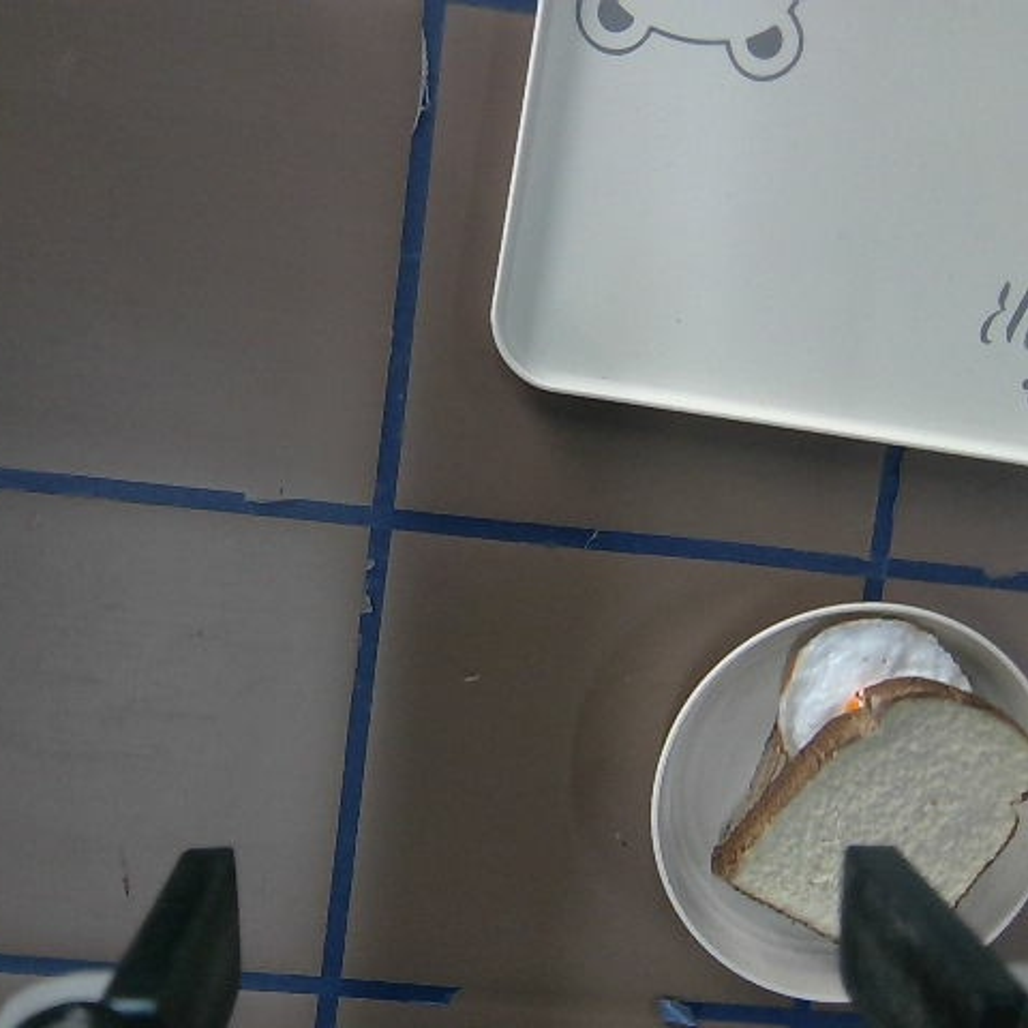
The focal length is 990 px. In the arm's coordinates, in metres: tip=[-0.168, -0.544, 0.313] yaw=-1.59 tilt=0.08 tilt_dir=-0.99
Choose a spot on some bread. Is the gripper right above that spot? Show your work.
Bread: at (921, 772)
Going straight down, the gripper lands at: (439, 596)
Offset right in the image ≈ 0.217 m
Offset up in the image ≈ -0.080 m
Image right, in the arm's axes = (cos(yaw), sin(yaw)) = (cos(-1.59), sin(-1.59)) = (-0.019, -1.000)
Image up, in the arm's axes = (-sin(yaw), cos(yaw)) = (1.000, -0.019)
Move = offset right · image right + offset up · image up = 0.217 · (-0.019, -1.000) + (-0.080) · (1.000, -0.019) = (-0.084, -0.215) m
Target = tip + move = (-0.168, -0.544) + (-0.084, -0.215) = (-0.252, -0.759) m
Distance to move = √((-0.084)² + (-0.215)²) = 0.231 m
Lined up (within 0.02 m)? 0.231 ≥ 0.02, so no
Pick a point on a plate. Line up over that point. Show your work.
Plate: at (712, 750)
Going straight down, the gripper lands at: (439, 596)
Offset right in the image ≈ 0.133 m
Offset up in the image ≈ -0.079 m
Image right, in the arm's axes = (cos(yaw), sin(yaw)) = (cos(-1.59), sin(-1.59)) = (-0.019, -1.000)
Image up, in the arm's axes = (-sin(yaw), cos(yaw)) = (1.000, -0.019)
Move = offset right · image right + offset up · image up = 0.133 · (-0.019, -1.000) + (-0.079) · (1.000, -0.019) = (-0.082, -0.131) m
Target = tip + move = (-0.168, -0.544) + (-0.082, -0.131) = (-0.250, -0.675) m
Distance to move = √((-0.082)² + (-0.131)²) = 0.155 m
Already lined up (within 0.02 m)? 0.155 ≥ 0.02, so no
